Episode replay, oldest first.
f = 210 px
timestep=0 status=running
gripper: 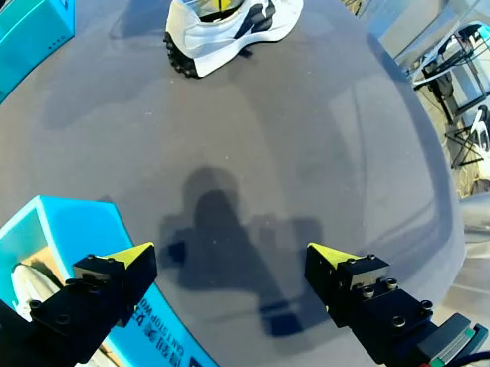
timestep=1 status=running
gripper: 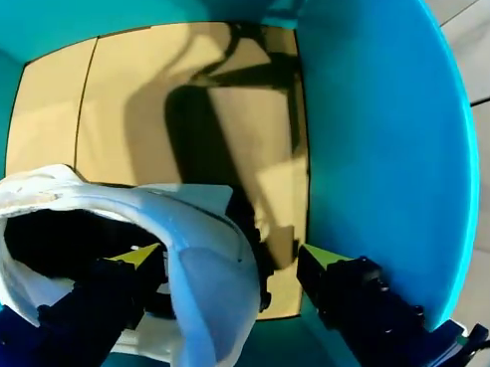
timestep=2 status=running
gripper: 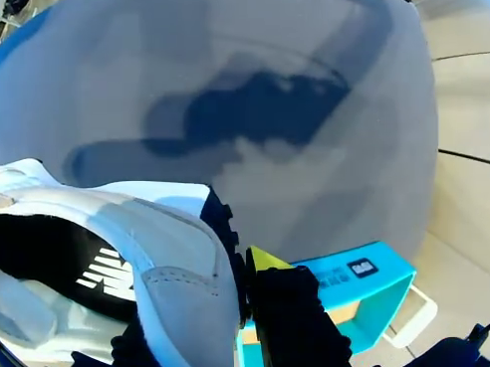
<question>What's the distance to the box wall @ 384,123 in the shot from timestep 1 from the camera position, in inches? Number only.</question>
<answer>3.1</answer>
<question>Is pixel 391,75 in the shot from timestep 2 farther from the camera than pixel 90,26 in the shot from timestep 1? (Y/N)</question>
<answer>Y</answer>
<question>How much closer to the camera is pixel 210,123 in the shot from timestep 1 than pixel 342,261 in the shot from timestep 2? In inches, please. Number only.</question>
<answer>8.8</answer>
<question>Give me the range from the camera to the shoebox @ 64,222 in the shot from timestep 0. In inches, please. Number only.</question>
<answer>5.2</answer>
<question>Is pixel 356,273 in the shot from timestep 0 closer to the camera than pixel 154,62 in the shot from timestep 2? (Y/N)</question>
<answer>Y</answer>
